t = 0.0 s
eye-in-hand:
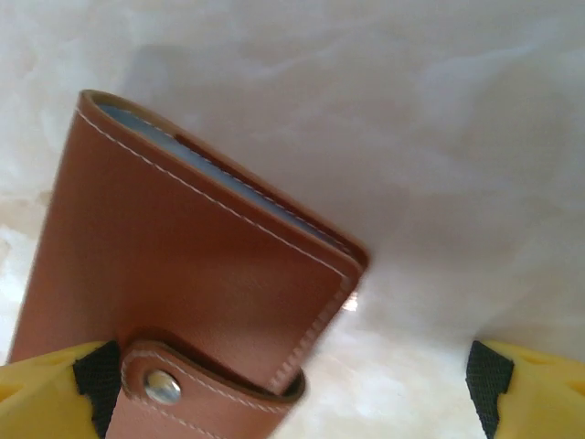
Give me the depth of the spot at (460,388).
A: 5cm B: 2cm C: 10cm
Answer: C
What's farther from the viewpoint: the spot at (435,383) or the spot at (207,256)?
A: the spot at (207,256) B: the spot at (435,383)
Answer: B
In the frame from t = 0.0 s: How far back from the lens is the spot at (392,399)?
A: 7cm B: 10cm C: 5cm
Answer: B
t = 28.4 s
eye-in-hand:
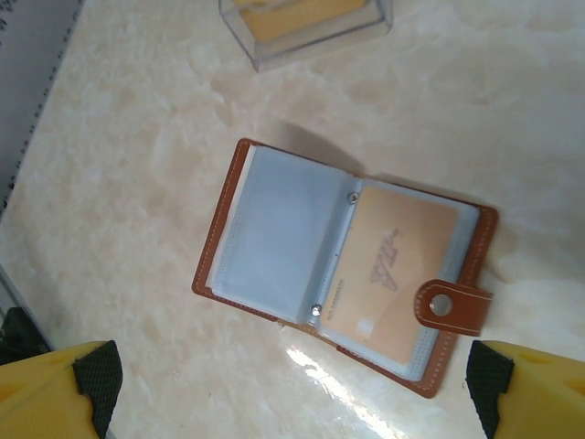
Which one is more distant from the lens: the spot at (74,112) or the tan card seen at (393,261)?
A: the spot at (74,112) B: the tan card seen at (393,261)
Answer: A
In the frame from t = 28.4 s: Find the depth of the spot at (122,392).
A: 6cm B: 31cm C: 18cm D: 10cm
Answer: B
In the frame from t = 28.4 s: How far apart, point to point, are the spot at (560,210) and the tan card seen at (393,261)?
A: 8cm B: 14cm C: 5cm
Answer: A
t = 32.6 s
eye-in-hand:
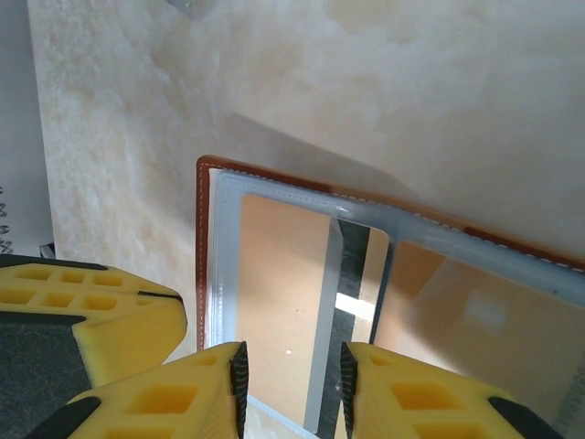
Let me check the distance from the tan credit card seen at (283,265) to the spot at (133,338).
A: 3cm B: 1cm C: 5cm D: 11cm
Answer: C
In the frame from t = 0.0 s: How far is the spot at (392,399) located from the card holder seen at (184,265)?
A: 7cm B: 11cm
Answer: A
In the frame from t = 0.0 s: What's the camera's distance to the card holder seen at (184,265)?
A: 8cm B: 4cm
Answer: A
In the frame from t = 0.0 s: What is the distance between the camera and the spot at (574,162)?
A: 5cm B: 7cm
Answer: B
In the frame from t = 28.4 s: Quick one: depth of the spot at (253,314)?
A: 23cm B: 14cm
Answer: A
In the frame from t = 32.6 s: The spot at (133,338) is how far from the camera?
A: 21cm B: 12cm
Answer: B
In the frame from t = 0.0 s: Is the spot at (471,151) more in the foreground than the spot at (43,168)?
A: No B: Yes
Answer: B
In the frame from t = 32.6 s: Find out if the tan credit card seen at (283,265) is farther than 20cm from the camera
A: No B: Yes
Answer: A
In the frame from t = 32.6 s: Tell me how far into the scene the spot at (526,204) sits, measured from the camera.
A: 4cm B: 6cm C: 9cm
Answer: C
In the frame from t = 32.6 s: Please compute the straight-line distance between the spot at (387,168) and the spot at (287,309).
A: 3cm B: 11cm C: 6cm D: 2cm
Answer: C
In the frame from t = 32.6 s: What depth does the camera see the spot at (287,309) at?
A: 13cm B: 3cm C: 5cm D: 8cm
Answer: A
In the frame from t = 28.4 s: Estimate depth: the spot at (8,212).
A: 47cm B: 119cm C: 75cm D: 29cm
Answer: A
